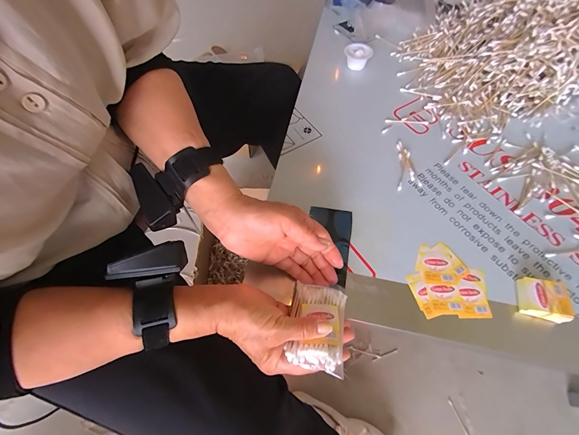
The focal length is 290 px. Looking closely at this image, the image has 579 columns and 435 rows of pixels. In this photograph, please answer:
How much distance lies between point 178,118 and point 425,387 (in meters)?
0.784

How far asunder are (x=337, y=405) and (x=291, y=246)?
1.741 feet

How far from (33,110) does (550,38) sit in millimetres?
667

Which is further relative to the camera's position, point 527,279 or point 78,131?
point 527,279

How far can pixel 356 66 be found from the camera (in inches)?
22.42

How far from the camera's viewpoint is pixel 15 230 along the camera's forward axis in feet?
0.658

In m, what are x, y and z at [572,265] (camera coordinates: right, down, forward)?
(0.362, 0.061, 0.370)

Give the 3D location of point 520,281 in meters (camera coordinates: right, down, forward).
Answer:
(0.280, 0.077, 0.351)

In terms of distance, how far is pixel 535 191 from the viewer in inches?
16.73

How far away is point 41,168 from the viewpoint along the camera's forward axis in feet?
0.655

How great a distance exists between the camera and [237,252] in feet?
1.041

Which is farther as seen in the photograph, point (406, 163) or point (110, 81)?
point (406, 163)

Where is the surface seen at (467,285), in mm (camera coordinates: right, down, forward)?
(219, 83, 357)

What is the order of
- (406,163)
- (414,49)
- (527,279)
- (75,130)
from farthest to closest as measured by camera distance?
(414,49)
(406,163)
(527,279)
(75,130)

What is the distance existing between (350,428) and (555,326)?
436 mm

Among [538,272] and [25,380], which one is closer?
[25,380]

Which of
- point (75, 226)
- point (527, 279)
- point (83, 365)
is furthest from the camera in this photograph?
point (527, 279)

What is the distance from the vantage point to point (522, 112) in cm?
50.2

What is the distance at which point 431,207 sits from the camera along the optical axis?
0.419 metres

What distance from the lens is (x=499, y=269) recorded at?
0.368 m

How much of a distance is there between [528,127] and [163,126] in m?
0.561

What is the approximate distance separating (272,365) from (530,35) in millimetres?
613

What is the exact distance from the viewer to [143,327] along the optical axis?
0.253 meters
